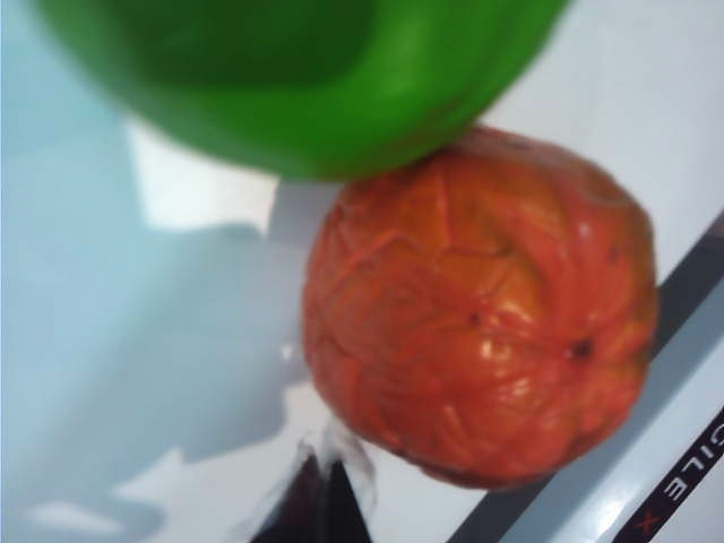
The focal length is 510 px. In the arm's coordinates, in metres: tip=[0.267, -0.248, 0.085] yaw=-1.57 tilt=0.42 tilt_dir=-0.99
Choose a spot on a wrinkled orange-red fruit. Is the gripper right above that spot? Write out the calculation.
Wrinkled orange-red fruit: at (481, 287)
Spot straight below the gripper: (272, 360)
Gap right in the picture ≈ 0.022 m
Gap up in the picture ≈ 0.039 m
Picture right, in the arm's axes = (cos(yaw), sin(yaw)) = (cos(-1.57), sin(-1.57)) = (0.001, -1.000)
Picture up, in the arm's axes = (-sin(yaw), cos(yaw)) = (1.000, 0.001)
Move = gap right × picture right + gap up × picture up = 0.022 × (0.001, -1.000) + 0.039 × (1.000, 0.001) = (0.039, -0.022) m
New position = tip + move = (0.267, -0.248) + (0.039, -0.022) = (0.306, -0.270) m
Distance to move = √(0.039² + (-0.022)²) = 0.045 m
Lined up (within 0.02 m)? 0.045 ≥ 0.02, so no
